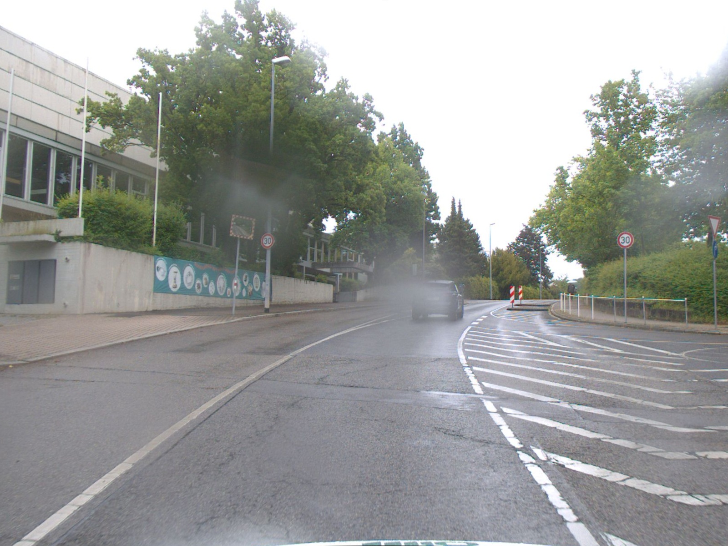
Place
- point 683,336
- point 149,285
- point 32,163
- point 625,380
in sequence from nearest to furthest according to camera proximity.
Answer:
point 625,380, point 683,336, point 149,285, point 32,163

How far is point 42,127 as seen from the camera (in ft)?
123

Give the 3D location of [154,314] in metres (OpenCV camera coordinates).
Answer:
(-7.56, 1.42, 26.69)

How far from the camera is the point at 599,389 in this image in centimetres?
981

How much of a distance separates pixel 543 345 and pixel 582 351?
1349mm

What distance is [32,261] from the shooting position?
2681 cm

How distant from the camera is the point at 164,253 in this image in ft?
102

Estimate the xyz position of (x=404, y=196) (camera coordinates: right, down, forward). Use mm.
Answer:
(3406, -6117, 61540)

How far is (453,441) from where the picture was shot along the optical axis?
22.3ft

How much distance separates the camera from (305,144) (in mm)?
33981

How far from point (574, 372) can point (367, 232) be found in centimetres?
4868

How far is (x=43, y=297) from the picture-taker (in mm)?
26444

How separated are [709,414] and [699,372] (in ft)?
14.0

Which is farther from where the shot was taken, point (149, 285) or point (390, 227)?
point (390, 227)

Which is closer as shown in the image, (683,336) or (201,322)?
(683,336)

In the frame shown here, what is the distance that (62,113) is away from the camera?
45282mm

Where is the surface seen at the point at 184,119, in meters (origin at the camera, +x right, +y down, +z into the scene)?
(-8.65, -7.03, 35.58)

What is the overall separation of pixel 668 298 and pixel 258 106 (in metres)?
19.4

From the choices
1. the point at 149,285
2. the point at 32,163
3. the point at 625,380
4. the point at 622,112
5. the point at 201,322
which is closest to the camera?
the point at 625,380

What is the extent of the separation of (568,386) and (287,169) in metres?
24.9

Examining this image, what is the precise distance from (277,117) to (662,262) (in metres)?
18.2

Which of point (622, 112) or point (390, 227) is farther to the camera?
point (390, 227)

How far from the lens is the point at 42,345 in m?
15.5
